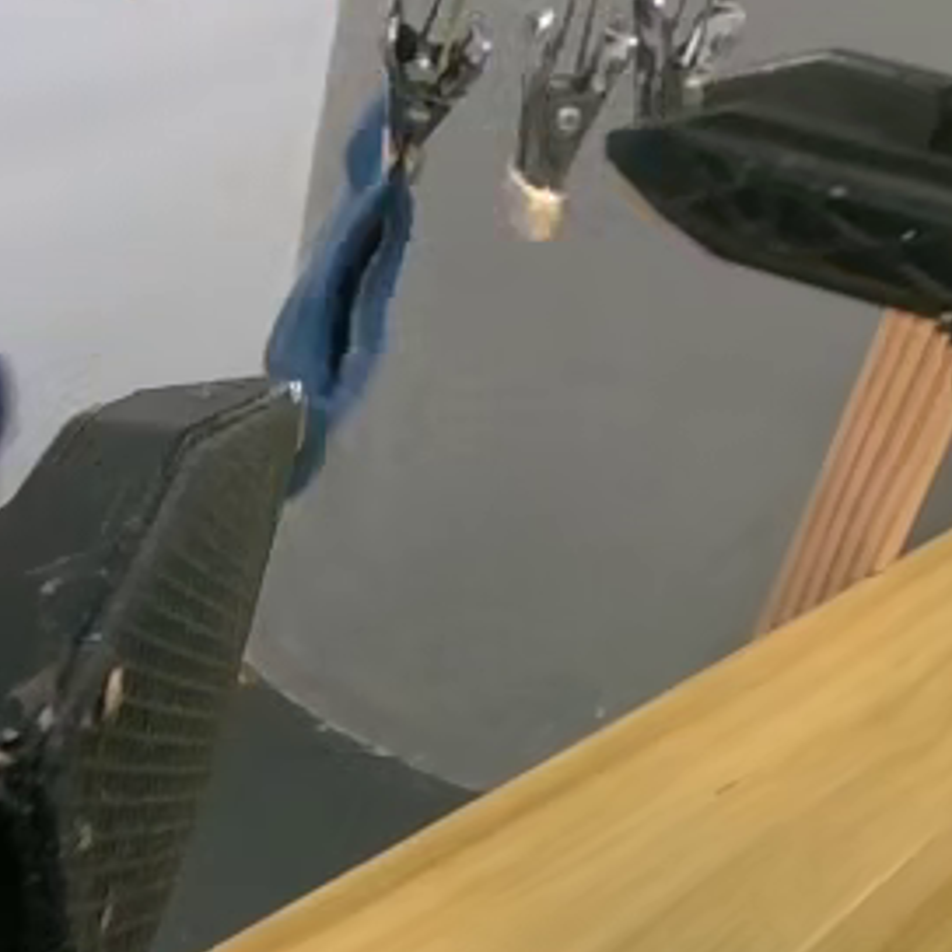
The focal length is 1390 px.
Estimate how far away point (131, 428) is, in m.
0.083
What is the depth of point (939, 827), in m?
0.466
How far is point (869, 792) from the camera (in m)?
0.477
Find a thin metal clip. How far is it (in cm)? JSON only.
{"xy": [446, 68], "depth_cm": 20.9}
